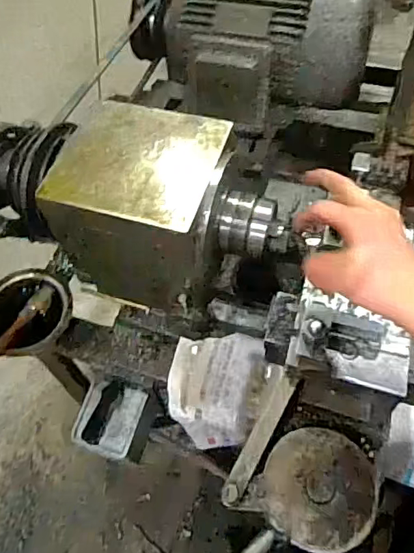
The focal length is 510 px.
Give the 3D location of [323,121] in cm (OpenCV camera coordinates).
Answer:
(23.1, -31.0, 98.5)

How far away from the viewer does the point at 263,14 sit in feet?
2.275

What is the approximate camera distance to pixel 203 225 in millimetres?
509

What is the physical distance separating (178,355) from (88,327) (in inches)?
6.01

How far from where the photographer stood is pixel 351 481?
49.4cm

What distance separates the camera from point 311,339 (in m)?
0.479

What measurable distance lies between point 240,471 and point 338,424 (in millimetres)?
109

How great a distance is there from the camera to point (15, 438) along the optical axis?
1.424 m

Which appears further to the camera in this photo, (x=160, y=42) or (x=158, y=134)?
(x=160, y=42)

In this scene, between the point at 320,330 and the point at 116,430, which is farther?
the point at 116,430

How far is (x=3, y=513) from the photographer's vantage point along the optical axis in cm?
134.8

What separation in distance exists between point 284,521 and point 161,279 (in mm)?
262

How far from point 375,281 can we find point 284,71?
450 millimetres

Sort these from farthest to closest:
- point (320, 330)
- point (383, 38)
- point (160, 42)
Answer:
point (383, 38) > point (160, 42) > point (320, 330)

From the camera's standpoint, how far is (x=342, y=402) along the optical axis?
1.747 ft

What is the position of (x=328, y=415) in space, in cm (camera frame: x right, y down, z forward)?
(12.1, 13.5, 53.4)

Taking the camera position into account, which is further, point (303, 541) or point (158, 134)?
point (158, 134)

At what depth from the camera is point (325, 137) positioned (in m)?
1.546

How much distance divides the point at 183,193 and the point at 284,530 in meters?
0.319

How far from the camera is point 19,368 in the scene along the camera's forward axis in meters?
1.480

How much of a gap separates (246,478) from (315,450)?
70mm

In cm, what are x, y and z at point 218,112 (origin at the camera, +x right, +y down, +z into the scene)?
(1.6, -24.1, 72.0)

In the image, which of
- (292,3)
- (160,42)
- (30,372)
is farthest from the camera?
(30,372)
